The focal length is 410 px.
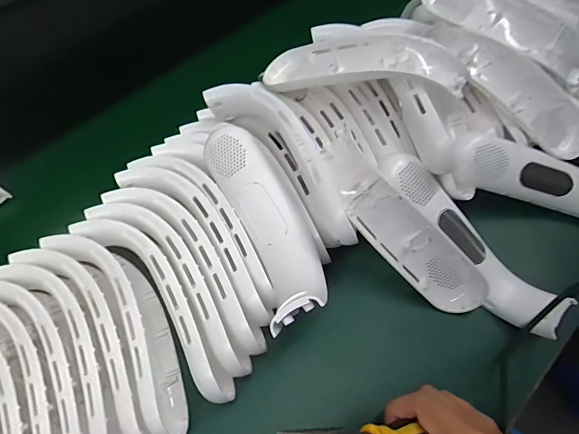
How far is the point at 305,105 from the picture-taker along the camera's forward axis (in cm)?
42.1

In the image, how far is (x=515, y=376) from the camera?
0.325m

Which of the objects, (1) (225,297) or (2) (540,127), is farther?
(2) (540,127)

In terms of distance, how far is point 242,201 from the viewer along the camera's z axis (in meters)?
0.352

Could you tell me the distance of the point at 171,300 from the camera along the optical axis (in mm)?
326

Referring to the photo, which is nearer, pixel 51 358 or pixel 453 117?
pixel 51 358

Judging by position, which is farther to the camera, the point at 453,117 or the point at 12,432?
the point at 453,117

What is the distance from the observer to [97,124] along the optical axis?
559mm

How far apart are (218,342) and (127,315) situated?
0.244ft

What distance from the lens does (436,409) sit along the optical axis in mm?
283

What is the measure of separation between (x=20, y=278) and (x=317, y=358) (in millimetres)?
252

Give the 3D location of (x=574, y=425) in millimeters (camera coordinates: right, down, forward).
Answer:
(670, 490, 912)

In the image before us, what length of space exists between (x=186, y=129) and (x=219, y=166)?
86 millimetres

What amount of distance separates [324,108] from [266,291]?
0.202 meters

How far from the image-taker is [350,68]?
0.385 metres

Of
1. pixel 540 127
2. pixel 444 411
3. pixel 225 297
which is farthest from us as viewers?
pixel 540 127

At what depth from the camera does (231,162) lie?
361 millimetres

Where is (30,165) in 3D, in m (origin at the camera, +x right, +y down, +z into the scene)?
(-0.324, -0.064, 0.530)

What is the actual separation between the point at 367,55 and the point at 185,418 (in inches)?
13.81

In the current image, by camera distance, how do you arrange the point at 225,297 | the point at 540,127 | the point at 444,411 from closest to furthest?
the point at 444,411
the point at 225,297
the point at 540,127

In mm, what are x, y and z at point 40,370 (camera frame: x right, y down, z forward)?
(-179, 111, 305)

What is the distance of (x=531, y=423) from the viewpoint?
95.6 centimetres

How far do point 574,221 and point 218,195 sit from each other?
1.181 feet
